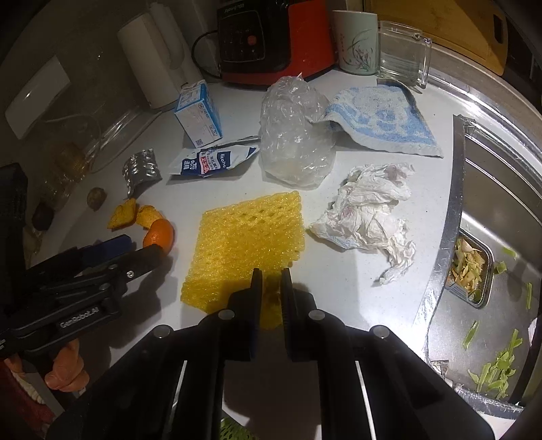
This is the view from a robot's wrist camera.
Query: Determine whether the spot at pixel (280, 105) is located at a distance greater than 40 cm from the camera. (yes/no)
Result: No
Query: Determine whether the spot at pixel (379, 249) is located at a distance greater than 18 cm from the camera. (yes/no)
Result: No
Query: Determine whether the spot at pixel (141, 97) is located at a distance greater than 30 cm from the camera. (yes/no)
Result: Yes
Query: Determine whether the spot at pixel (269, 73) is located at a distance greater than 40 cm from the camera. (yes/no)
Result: No
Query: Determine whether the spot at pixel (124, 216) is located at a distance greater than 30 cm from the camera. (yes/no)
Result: No
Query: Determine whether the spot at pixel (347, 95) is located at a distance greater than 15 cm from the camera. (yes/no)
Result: Yes
